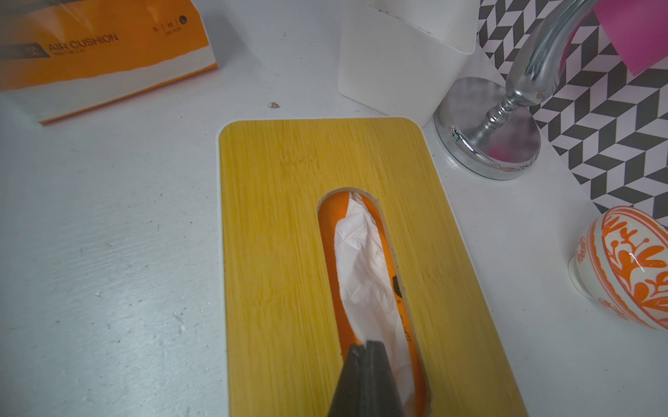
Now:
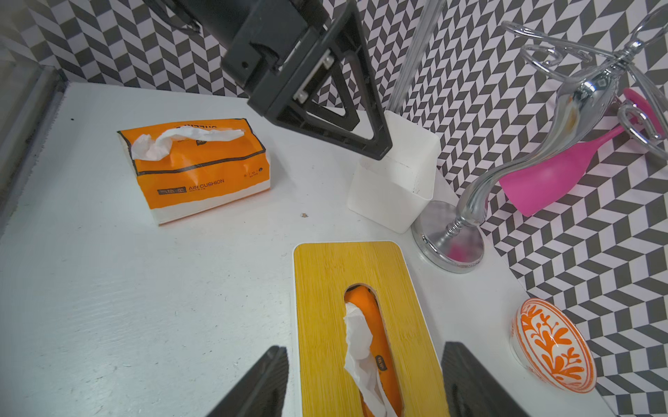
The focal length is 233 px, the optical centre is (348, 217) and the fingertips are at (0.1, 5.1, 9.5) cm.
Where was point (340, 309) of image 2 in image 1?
[310, 234]
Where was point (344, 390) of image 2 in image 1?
[317, 380]
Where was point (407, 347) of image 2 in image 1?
[435, 291]
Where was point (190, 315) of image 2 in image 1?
[105, 252]
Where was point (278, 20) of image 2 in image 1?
out of view
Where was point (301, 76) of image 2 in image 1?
out of view
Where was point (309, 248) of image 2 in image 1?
[251, 130]
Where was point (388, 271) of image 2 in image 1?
[400, 167]
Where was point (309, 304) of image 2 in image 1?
[251, 226]
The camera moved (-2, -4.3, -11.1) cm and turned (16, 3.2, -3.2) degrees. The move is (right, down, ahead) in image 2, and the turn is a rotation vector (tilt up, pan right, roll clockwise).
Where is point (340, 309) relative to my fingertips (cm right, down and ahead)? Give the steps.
In image 1: (310, 234)
Lens distortion: small
Corrected for the turn = (310, 234) rotated by (-16, -3.2, 3.2) degrees = (291, 300)
Disparity in x = 291 - 340 = -49 px
Pixels from centre = 291 - 348 = -57 px
Depth = (focal length · move right - pixels from centre · move ahead) / disparity = (233 · (-2) - (-57) · (-11.1)) / (-49) = (-466 - 632.7) / (-49) = -1098.7 / (-49) = 22.4 cm
Right of the camera ≈ -0.8 cm
Down from the camera ≈ 8.3 cm
Offset = (right, down, depth) - fingertips = (-0.8, 8.3, 22.4) - (0.1, 5.1, 9.5) = (-0.9, 3.2, 12.9) cm
Between the fingers? no
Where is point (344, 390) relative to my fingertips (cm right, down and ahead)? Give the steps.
In image 1: (317, 380)
Lens distortion: small
Corrected for the turn = (317, 380) rotated by (-16, -3.2, 3.2) degrees = (278, 504)
Disparity in y = 504 - 390 = 114 px
Pixels from centre = 504 - 217 = 287 px
Depth = (focal length · move down - pixels from centre · move ahead) / disparity = (233 · (-4.3) - 287 · (-11.1)) / 114 = (-1001.9 - (-3185.7)) / 114 = 2183.8 / 114 = 19.2 cm
Right of the camera ≈ -0.4 cm
Down from the camera ≈ 13.4 cm
Offset = (right, down, depth) - fingertips = (-0.4, 13.4, 19.2) - (0.1, 5.1, 9.5) = (-0.5, 8.3, 9.7) cm
Between the fingers? no
